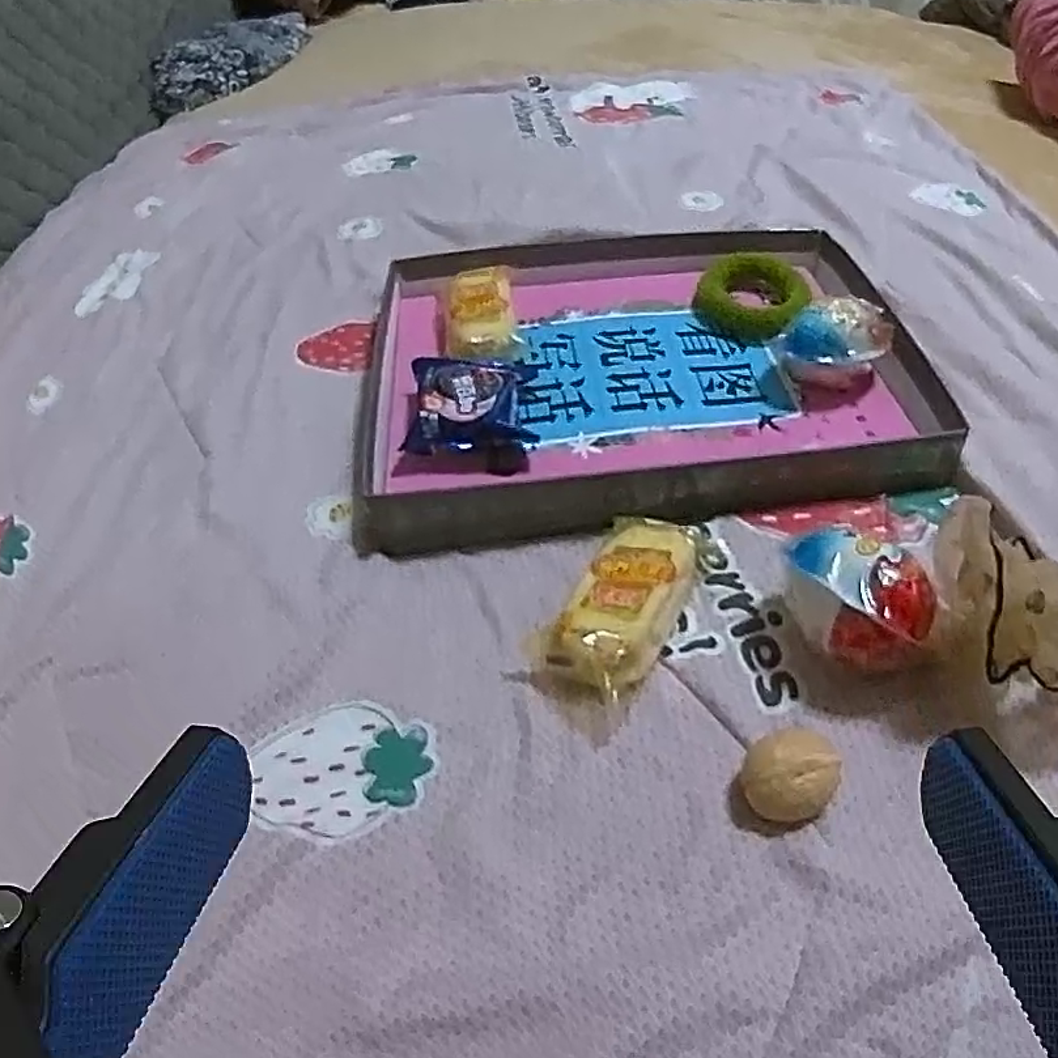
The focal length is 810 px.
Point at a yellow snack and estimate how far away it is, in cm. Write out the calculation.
Position in the image: (620, 606)
Edge pixels: (578, 583), (671, 632)
Size in the image = sqrt((671 - 578)^2 + (632 - 583)^2) = 105 px
Real size: about 4.2 cm
Distance = focal length * real size / size in the image = 810 * 4.2 / 105 = 32.4 cm
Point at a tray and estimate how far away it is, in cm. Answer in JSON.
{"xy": [672, 494], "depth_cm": 37.8}
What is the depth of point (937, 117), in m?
0.859
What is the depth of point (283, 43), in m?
1.173
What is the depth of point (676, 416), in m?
0.436
